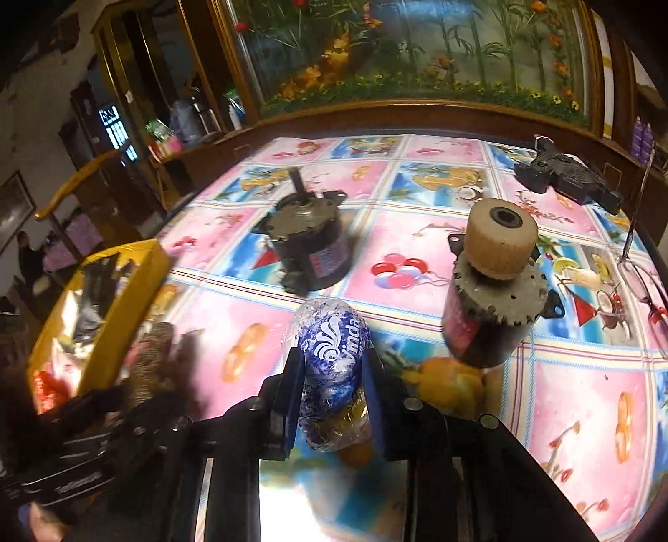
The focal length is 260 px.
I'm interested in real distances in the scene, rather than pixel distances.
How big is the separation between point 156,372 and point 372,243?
21.0cm

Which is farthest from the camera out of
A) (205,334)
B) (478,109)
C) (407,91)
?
(407,91)

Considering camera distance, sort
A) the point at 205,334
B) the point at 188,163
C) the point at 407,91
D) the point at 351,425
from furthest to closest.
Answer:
the point at 188,163 > the point at 407,91 > the point at 205,334 > the point at 351,425

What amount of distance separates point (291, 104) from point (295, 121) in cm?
11.3

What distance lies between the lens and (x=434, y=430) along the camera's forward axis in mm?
63

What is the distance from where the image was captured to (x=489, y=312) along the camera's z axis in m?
0.102

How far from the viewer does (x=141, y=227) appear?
295.9 cm

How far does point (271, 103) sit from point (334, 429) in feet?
5.174

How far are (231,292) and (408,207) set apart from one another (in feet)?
0.678

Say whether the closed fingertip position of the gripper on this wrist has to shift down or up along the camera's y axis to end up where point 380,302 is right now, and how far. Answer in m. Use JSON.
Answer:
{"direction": "up", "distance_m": 0.025}

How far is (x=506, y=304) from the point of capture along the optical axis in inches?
4.02

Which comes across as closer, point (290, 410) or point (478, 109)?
point (290, 410)

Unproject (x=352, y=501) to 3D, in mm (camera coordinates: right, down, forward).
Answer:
(12, 116, 102)

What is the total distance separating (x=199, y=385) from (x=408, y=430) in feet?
0.552

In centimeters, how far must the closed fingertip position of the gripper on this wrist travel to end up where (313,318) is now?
2.6

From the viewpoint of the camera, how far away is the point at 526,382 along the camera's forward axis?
0.119 m

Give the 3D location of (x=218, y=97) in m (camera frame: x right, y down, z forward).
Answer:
(-0.689, -1.179, 1.145)

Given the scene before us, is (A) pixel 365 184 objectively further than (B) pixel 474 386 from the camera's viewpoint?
Yes

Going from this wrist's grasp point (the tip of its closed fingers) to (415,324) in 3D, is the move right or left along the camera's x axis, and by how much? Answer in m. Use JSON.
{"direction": "right", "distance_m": 0.058}

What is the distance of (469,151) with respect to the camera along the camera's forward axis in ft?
1.148

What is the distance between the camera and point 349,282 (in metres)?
0.210

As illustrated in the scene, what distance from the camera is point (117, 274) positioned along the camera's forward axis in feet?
0.833

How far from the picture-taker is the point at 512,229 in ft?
0.269

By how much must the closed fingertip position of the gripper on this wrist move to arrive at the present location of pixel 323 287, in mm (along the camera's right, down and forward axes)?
(-6, -37, 79)

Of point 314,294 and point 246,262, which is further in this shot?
point 246,262

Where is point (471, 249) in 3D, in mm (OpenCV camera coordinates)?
(62, -16, 98)

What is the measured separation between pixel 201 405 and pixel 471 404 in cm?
18.5
